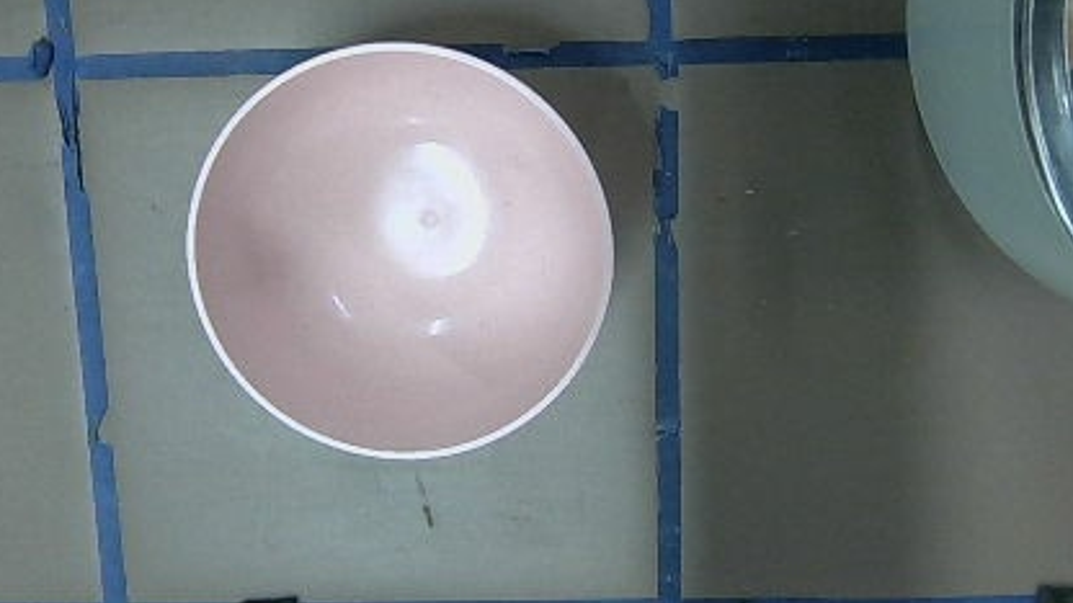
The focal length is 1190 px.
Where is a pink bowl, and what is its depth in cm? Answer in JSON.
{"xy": [401, 225], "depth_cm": 47.2}
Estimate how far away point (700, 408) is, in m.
0.491
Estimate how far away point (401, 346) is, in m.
0.471
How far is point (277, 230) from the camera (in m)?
0.456
